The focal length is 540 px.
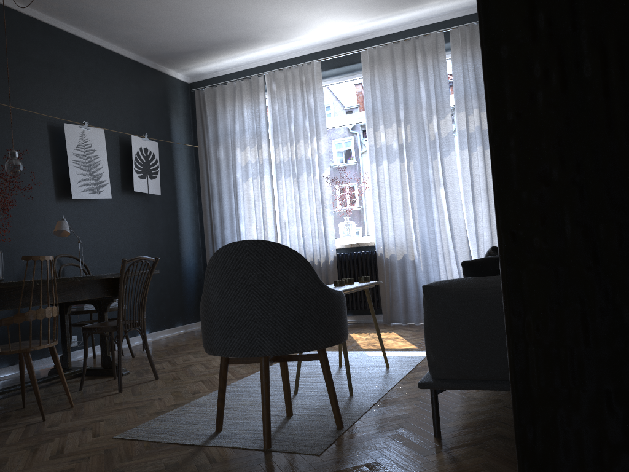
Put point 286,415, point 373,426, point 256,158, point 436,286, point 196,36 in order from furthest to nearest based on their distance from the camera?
point 256,158 > point 196,36 > point 286,415 > point 373,426 > point 436,286

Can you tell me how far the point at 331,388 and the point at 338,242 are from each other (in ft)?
12.6

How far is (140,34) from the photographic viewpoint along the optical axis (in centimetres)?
525

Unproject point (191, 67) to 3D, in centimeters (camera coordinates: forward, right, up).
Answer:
(622, -140, 203)

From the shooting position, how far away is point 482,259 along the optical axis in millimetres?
2146

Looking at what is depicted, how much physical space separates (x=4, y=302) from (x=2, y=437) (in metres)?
0.85

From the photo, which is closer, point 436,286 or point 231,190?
point 436,286

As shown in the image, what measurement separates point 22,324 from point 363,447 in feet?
11.1

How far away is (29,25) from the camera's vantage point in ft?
15.1

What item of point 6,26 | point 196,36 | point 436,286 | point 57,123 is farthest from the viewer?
point 196,36

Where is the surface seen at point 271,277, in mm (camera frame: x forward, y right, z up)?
(2088, -166, -126)

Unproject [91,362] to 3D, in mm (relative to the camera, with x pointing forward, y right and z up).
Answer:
(4542, -1857, -980)

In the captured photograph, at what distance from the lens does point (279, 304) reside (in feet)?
6.90

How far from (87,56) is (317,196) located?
2590 mm

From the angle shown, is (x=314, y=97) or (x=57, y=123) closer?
(x=57, y=123)

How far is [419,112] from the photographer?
17.2 ft

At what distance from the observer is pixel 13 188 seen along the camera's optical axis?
4005mm

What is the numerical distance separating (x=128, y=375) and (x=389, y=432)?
7.55 feet

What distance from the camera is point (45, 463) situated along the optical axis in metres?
2.15

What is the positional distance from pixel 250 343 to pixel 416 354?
192 centimetres

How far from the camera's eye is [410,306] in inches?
210

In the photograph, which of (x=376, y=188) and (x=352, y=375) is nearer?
(x=352, y=375)

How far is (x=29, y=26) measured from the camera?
15.0 ft
